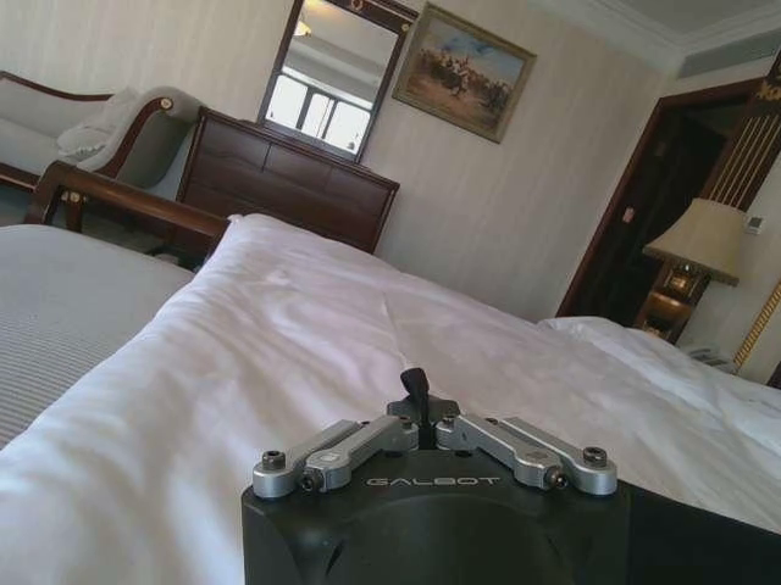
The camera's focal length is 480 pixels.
1. Hey, how wide's the gilt-framed painting seen at <465, 76>? (Unit: feet) Format: JSON
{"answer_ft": 2.6}
2. How far would I have to move to get from the gilt-framed painting seen at <465, 76> to the dark wooden dresser seen at <245, 170> in a straight line? (Unit: feet) Format: JSON
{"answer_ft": 5.1}
